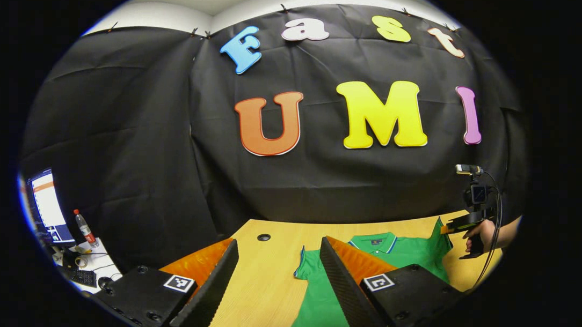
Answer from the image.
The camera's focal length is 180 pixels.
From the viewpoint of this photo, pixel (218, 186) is 74.5 cm away.
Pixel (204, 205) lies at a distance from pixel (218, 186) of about 13.0 cm.
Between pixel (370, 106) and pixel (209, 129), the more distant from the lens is pixel (209, 129).
